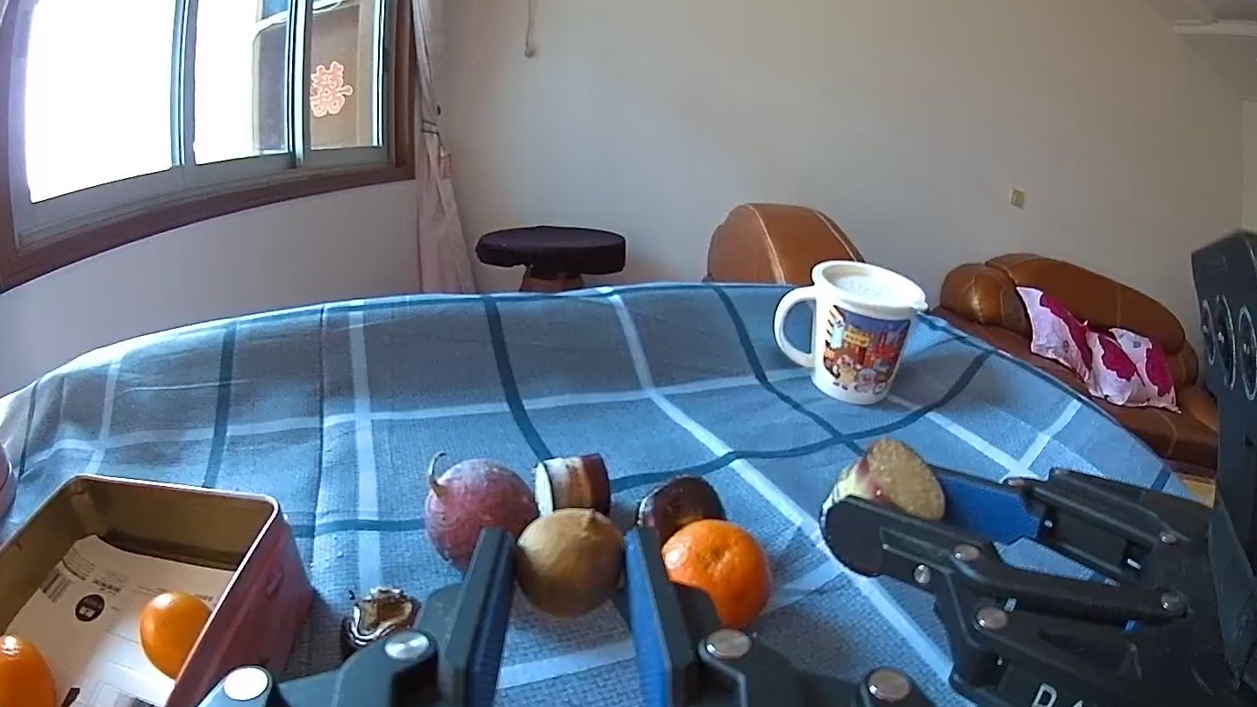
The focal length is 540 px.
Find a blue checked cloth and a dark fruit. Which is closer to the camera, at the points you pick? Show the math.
Blue checked cloth: at (426, 369), depth ≈ 37.4 cm
Dark fruit: at (680, 500), depth ≈ 23.4 cm
Compare the depths: 23.4 < 37.4
Closer: dark fruit
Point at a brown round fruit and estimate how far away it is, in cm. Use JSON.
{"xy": [568, 574], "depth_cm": 11.2}
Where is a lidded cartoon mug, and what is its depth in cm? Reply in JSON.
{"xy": [851, 343], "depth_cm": 37.5}
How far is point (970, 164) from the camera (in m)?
1.91
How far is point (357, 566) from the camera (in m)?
0.22
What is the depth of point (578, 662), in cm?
18.8
